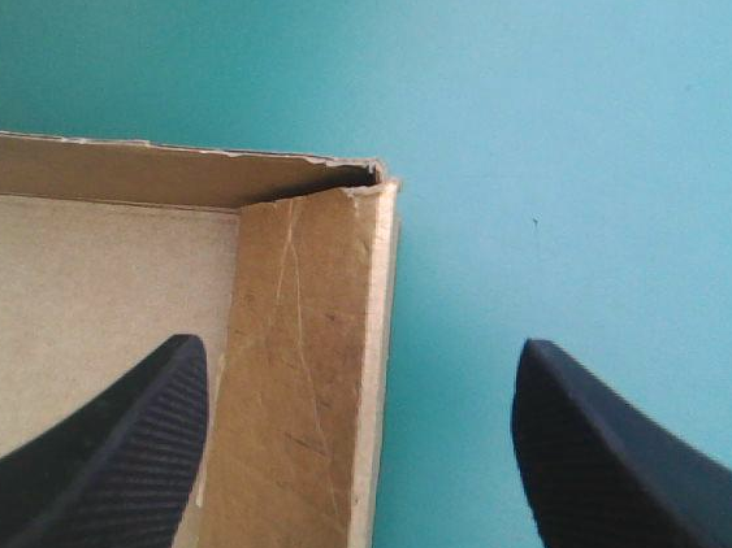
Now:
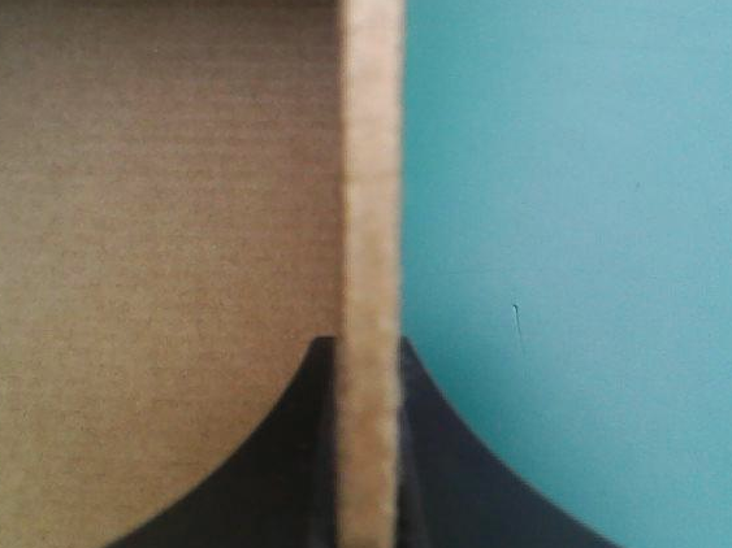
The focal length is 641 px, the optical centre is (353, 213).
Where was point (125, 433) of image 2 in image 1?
hidden
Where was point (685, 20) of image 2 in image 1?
out of view
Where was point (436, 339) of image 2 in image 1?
[431, 249]
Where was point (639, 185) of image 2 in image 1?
[678, 80]
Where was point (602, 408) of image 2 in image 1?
[614, 333]
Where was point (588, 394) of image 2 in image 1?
[600, 317]
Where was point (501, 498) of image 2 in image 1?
on the gripper
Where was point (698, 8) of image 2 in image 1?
out of view
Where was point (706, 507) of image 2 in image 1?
[712, 439]
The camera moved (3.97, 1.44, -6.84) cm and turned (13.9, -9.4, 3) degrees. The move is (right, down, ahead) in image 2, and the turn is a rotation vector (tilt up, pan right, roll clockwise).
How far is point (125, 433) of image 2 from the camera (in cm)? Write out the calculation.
Same point in image 1: hidden, so can't triangulate
Depth by eye: about 16.8 cm
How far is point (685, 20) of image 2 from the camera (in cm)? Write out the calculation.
Same point in image 1: out of view, so can't triangulate
Depth by eye: about 36.4 cm
